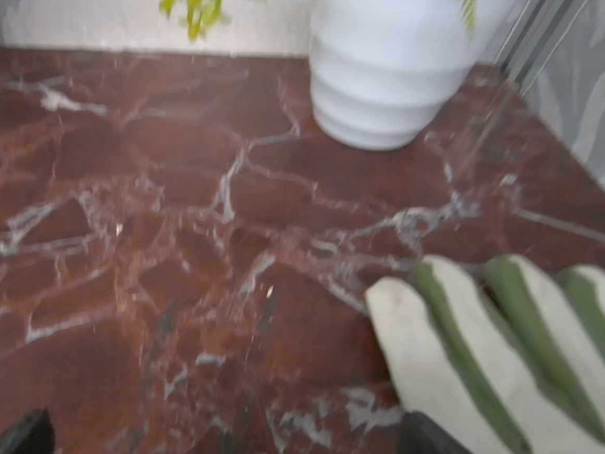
How much distance separates the camera from pixel (573, 119)? I'd estimate 42.6 centimeters.
Camera distance of pixel (235, 284)? That's 19.9 centimeters.
Calculate the distance from pixel (367, 85) to pixel (517, 263). It's about 13.2 centimeters.
Checking: how far is pixel (265, 399) from pixel (235, 284)? It comes to 6.0 centimeters.
